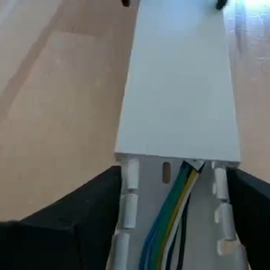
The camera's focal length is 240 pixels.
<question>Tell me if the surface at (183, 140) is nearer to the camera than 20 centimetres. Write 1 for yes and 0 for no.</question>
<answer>1</answer>
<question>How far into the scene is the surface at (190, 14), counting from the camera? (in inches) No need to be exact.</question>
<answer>I'd say 5 inches.</answer>
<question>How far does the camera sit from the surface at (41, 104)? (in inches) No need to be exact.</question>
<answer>Roughly 7 inches.</answer>
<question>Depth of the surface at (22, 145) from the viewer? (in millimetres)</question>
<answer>155 millimetres, roughly.</answer>
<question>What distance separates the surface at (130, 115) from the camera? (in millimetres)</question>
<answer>Roughly 103 millimetres.</answer>
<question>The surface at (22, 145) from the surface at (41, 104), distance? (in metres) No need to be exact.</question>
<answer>My estimate is 0.03 metres.</answer>
